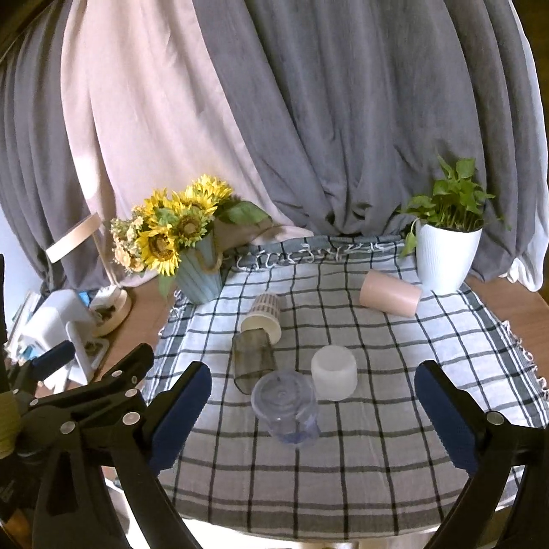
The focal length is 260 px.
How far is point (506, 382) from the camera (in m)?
0.31
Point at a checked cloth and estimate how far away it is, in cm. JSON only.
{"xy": [377, 473], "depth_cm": 25.9}
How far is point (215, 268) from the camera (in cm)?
53.7
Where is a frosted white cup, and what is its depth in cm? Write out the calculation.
Pixel: (333, 362)
Opposite edges: (311, 373), (357, 373)
Apparent size = 357 - 311 = 46 px
Physical size ~ 6.1 cm
Depth = focal length * physical size / apparent size = 260 * 6.1 / 46 = 34.5 cm
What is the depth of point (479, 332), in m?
0.40
